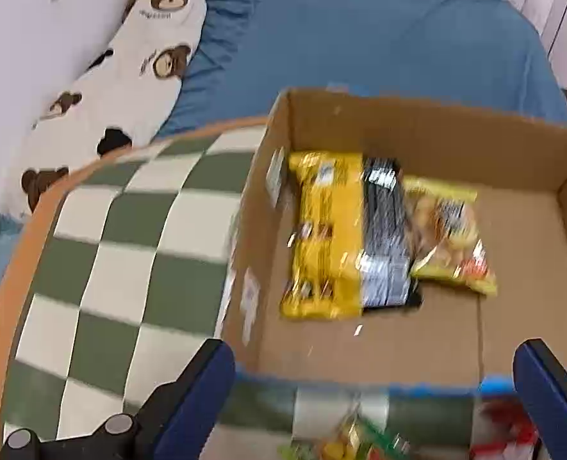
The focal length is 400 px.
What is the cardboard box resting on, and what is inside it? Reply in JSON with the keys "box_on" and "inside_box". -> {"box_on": "a green and white checkered surface", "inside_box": ["a larger yellow and black packet", "a smaller yellowish packet"]}
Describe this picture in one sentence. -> An open cardboard box holding two packets sits on a green and white checkered surface, with dark gripper fingers at the lower edges and blue fabric behind it.
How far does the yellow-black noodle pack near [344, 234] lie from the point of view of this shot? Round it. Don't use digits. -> Twelve inches.
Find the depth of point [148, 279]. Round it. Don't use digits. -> Thirteen inches.
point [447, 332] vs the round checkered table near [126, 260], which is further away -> The round checkered table near [126, 260].
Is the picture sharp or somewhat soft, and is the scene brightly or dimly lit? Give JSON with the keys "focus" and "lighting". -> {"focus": "somewhat soft", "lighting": "bright"}
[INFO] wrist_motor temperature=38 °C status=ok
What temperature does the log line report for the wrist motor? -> 38 °C
